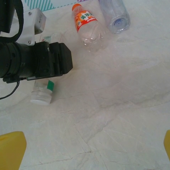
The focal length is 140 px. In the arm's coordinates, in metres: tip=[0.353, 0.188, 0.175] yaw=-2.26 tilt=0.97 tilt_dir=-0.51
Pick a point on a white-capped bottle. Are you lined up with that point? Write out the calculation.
White-capped bottle: pixel (41, 95)
Where the gripper would land if it went straight down: (118, 150)
Error right in the image: about -0.135 m
Error up in the image: about 0.098 m
Image right, in the arm's axes = (cos(yaw), sin(yaw)) = (cos(-2.26), sin(-2.26)) = (-0.636, -0.772)
Image up, in the arm's axes = (-sin(yaw), cos(yaw)) = (0.772, -0.636)
Move = error right * image right + error up * image up = -0.135 * (-0.636, -0.772) + 0.098 * (0.772, -0.636) = (0.162, 0.042) m
Target = tip + move = (0.353, 0.188) + (0.162, 0.042) = (0.515, 0.230) m
Distance to move = sqrt(0.162^2 + 0.042^2) = 0.167 m
Lined up (within 0.02 m)? 0.167 >= 0.02, so no
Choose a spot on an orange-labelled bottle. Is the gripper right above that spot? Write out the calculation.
Orange-labelled bottle: pixel (86, 25)
Where the gripper would land if it went straight down: (118, 150)
Error right in the image: about -0.041 m
Error up in the image: about 0.243 m
Image right, in the arm's axes = (cos(yaw), sin(yaw)) = (cos(-2.26), sin(-2.26)) = (-0.636, -0.772)
Image up, in the arm's axes = (-sin(yaw), cos(yaw)) = (0.772, -0.636)
Move = error right * image right + error up * image up = -0.041 * (-0.636, -0.772) + 0.243 * (0.772, -0.636) = (0.214, -0.123) m
Target = tip + move = (0.353, 0.188) + (0.214, -0.123) = (0.567, 0.065) m
Distance to move = sqrt(0.214^2 + (-0.123)^2) = 0.247 m
Lined up (within 0.02 m)? 0.247 >= 0.02, so no
